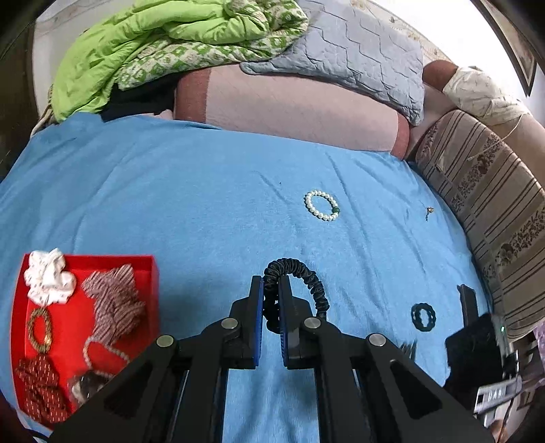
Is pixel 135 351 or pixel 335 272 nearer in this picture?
pixel 135 351

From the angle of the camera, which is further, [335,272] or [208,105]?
[208,105]

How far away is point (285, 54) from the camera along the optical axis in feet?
1.343

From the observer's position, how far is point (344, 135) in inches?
22.68

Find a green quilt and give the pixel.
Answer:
(153,44)

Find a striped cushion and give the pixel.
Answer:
(483,204)

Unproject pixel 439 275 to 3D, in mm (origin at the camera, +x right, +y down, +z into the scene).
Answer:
(367, 105, 336)

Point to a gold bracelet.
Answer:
(39, 329)

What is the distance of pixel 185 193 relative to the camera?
32.6 cm

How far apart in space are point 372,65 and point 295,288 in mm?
676

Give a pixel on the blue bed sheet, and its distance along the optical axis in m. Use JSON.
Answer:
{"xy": [170, 204], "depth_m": 0.303}

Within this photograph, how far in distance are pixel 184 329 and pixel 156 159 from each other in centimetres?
32.5

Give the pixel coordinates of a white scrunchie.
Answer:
(47, 276)

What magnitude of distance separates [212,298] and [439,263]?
475 millimetres

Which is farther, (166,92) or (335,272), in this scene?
(166,92)

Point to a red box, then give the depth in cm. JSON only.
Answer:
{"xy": [155, 272], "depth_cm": 21.3}

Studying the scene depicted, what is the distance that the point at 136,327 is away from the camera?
17.8 centimetres

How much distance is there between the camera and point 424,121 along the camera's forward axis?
0.565m

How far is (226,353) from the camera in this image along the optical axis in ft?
0.222

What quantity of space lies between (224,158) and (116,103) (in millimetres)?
423

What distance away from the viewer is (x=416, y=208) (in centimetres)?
46.4

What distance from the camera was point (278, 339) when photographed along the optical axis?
0.709ft

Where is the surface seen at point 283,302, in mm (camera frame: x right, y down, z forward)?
(6, 35, 94)
